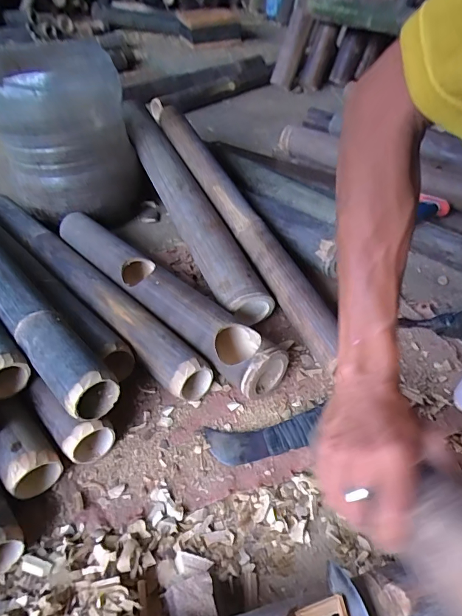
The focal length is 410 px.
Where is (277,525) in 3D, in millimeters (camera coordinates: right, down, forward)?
(48, 226, 410)

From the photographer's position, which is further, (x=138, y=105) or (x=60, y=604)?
(x=138, y=105)

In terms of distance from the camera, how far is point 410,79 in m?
0.280

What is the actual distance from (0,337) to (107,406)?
15.6cm

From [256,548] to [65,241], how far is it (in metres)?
0.585

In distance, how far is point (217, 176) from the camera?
2.357 feet

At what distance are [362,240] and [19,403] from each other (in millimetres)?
411

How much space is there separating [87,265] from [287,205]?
36.3cm

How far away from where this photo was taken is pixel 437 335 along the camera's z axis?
1.897 ft

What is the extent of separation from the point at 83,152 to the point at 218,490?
0.606m

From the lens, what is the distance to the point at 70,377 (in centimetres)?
41.6

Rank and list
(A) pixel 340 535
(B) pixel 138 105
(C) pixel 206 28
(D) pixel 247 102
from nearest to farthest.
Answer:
1. (A) pixel 340 535
2. (B) pixel 138 105
3. (D) pixel 247 102
4. (C) pixel 206 28

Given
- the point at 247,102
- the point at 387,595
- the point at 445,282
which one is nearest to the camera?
the point at 387,595

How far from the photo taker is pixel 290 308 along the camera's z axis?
571 millimetres

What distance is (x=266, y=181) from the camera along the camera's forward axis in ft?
2.627

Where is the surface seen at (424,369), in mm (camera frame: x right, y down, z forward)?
(259, 84, 544)

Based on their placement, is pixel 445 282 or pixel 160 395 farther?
pixel 445 282

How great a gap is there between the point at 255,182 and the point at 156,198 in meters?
0.227

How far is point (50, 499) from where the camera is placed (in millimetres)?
432

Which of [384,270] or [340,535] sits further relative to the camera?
[340,535]

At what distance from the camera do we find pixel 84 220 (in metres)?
0.729

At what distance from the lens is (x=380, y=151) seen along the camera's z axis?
315 millimetres

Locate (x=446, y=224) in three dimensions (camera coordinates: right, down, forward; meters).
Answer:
(0.360, -0.138, 0.694)
